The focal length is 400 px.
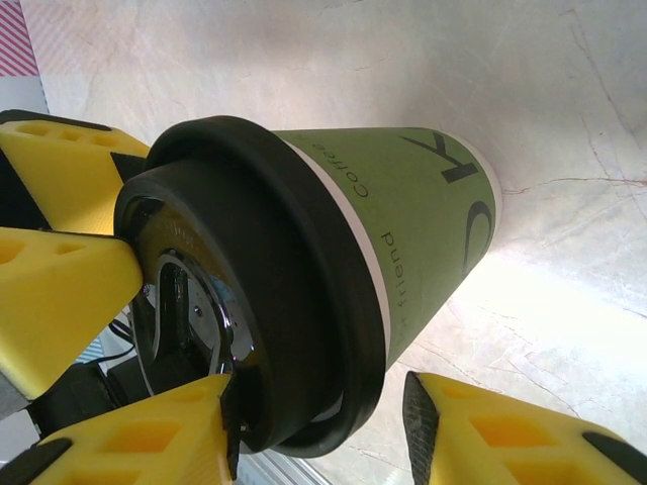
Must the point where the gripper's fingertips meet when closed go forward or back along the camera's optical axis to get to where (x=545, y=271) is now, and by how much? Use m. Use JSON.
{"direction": "forward", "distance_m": 0.058}

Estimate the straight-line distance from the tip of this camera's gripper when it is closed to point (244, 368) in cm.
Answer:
2.5

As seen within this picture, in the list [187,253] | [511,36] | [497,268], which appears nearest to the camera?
[187,253]

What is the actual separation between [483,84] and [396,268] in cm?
10.0

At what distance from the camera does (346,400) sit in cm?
7.4

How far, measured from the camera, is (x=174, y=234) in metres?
0.086

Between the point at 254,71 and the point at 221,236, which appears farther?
the point at 254,71

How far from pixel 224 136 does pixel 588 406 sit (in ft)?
0.561

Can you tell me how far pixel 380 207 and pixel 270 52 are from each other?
166 millimetres

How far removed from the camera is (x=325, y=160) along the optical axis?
0.083m

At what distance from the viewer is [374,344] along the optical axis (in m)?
0.072

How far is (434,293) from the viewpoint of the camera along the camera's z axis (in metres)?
0.099

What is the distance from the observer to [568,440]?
6.0 cm

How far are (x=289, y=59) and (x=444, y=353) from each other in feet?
0.556

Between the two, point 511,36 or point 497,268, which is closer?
point 511,36

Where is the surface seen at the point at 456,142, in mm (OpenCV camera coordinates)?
(49, -36, 140)

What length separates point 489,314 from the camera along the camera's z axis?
17.3cm

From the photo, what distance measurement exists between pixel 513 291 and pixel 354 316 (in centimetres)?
11.9

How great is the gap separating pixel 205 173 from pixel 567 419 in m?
0.078

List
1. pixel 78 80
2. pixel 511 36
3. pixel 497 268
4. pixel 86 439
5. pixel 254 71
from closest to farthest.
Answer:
pixel 86 439
pixel 511 36
pixel 497 268
pixel 254 71
pixel 78 80

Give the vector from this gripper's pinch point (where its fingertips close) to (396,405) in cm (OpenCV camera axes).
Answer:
(4.4, 6.0, 14.0)

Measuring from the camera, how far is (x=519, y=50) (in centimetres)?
13.4

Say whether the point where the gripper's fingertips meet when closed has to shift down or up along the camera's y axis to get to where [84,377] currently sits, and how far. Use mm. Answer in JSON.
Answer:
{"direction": "down", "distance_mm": 104}

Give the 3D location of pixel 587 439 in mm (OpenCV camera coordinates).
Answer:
(41, 30, 60)

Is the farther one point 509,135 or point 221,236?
point 509,135

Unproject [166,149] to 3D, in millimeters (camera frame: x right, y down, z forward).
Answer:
(-35, -22, 91)

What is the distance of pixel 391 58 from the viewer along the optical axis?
0.167 metres
